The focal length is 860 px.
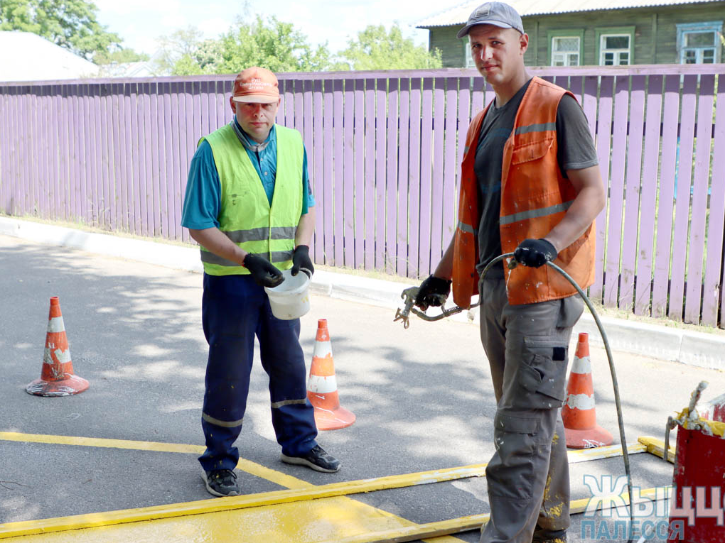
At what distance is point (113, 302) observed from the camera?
8.63 metres

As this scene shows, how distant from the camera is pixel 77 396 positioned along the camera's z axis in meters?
5.80

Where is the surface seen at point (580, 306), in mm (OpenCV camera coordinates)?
(866, 141, 3424)

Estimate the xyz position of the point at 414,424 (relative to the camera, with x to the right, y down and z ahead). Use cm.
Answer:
(33, 96, 540)

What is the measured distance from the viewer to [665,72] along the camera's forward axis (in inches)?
294

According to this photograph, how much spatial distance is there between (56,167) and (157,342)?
7.63 metres

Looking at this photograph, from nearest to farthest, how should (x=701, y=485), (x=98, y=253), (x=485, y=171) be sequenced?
(x=701, y=485) → (x=485, y=171) → (x=98, y=253)

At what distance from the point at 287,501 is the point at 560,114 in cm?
218

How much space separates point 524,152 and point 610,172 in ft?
16.7

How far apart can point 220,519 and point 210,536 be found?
0.54 ft

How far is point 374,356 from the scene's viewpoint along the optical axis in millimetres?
6931

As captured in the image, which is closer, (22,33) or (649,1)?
(649,1)

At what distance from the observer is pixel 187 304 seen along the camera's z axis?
8609mm

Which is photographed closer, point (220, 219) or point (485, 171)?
point (485, 171)

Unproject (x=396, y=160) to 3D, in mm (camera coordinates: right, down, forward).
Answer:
(375, -1234, 9529)

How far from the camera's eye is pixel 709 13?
71.9 ft

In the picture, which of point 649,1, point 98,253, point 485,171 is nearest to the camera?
point 485,171

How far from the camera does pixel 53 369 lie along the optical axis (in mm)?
5884

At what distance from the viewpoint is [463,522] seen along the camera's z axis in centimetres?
387

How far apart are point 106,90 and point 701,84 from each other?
28.5 ft

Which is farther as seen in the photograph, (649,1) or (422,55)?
(422,55)

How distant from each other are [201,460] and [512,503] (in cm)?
176

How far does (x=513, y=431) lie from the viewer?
10.8ft
